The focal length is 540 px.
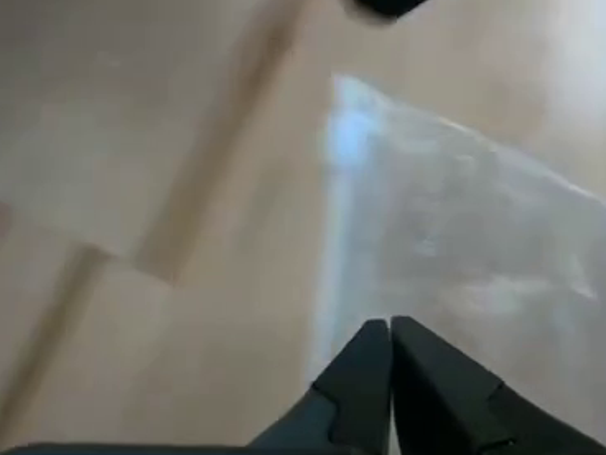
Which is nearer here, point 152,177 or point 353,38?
point 152,177

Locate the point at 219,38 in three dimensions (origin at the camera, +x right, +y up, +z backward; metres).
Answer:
(-0.019, 0.044, -0.126)

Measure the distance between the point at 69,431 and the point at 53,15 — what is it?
0.079 m

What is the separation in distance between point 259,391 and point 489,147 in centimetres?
10.8

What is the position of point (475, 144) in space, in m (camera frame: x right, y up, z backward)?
(0.055, 0.026, -0.168)

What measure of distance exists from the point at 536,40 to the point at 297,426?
18.3cm

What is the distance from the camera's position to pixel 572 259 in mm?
185

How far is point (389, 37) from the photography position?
0.509ft

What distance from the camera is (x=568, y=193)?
19.0cm

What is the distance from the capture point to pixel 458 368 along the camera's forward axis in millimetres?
78

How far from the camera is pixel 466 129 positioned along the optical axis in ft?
0.547

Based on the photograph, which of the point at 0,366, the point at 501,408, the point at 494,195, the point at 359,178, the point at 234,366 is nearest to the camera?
the point at 501,408

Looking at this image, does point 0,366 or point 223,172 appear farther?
point 223,172

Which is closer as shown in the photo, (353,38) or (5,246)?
(5,246)

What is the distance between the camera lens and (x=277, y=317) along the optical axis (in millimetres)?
123

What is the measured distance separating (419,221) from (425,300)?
2.2cm

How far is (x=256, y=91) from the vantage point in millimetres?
129

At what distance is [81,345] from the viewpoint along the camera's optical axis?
0.101 metres

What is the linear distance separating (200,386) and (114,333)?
0.81 inches

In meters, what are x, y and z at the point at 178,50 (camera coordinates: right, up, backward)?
(-0.027, 0.039, -0.121)

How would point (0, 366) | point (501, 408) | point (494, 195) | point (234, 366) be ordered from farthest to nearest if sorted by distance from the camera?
point (494, 195) > point (234, 366) > point (0, 366) > point (501, 408)

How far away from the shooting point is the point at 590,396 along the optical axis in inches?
7.06

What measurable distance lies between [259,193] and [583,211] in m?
0.134
